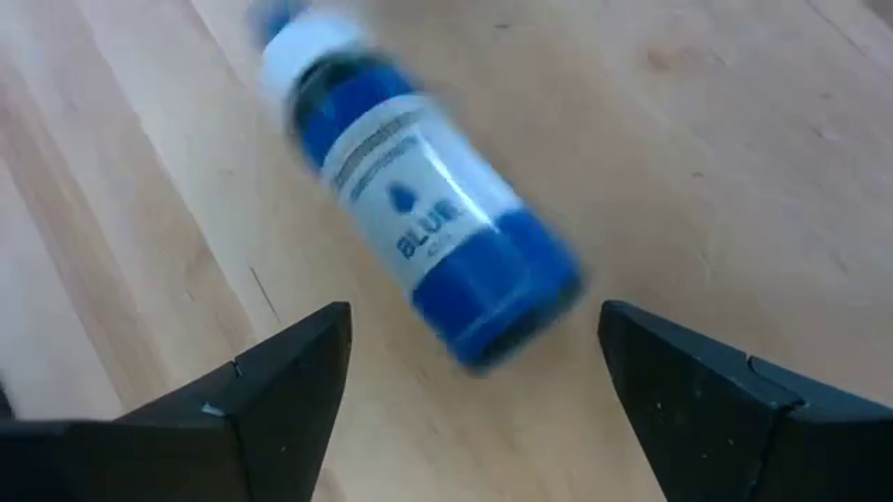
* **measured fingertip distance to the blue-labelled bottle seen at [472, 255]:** 3 centimeters
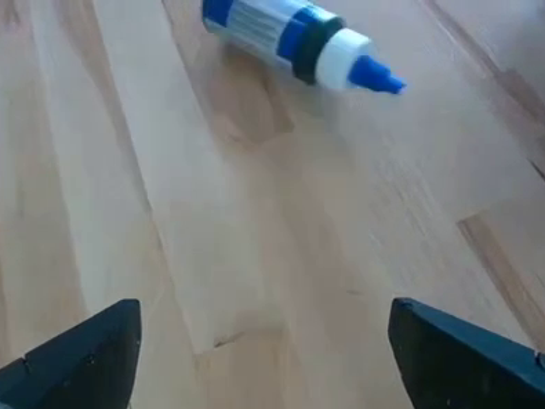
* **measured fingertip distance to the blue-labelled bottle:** 17 centimeters
